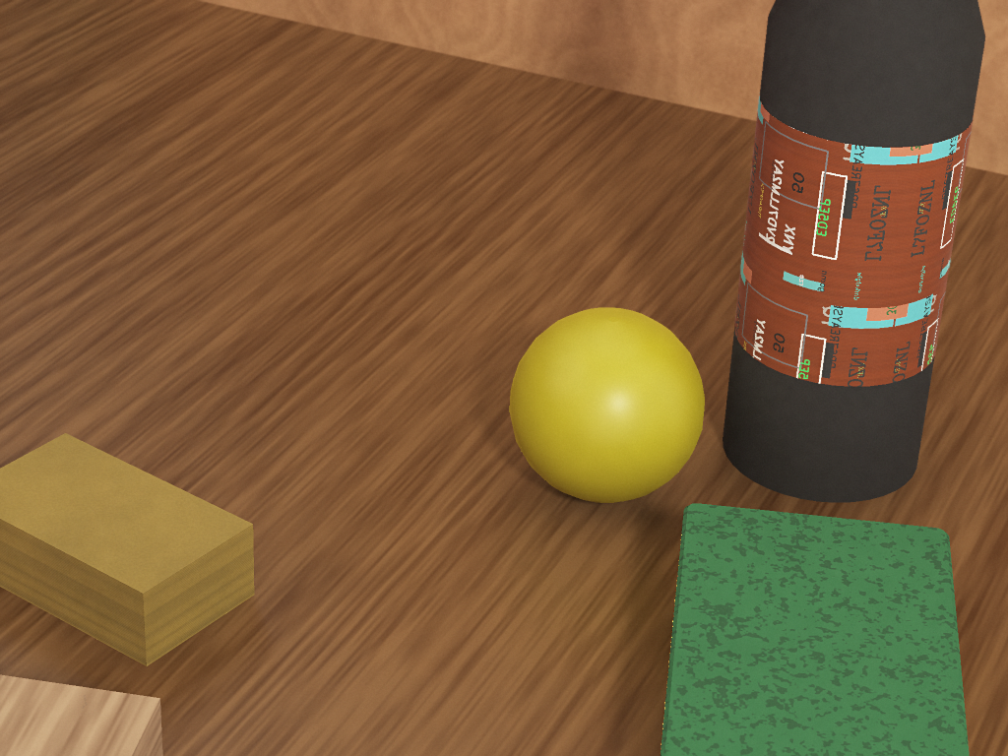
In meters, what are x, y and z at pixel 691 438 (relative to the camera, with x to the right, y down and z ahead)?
(0.054, 0.017, 0.634)

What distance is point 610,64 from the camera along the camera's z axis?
3.305 feet

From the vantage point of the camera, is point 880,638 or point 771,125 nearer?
point 880,638

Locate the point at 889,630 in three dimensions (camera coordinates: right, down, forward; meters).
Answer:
(0.096, 0.063, 0.554)

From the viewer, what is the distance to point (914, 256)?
0.622 m

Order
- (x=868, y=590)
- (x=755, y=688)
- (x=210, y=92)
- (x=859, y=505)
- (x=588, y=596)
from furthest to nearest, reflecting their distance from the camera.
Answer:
(x=210, y=92) > (x=859, y=505) > (x=588, y=596) > (x=868, y=590) > (x=755, y=688)

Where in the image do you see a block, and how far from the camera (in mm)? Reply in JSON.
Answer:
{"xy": [118, 549], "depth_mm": 582}

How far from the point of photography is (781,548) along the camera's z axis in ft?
1.914

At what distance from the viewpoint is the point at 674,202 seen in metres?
0.834

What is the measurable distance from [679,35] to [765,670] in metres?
0.501

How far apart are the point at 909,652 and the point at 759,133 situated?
16.1 centimetres

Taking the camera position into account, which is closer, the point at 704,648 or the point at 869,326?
the point at 704,648

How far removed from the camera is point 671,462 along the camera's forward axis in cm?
63.1

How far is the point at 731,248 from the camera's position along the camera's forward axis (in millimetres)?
802

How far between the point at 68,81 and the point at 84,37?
48 millimetres

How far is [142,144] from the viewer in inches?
33.81

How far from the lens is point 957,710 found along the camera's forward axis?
528 mm

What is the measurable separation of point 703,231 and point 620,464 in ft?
0.685
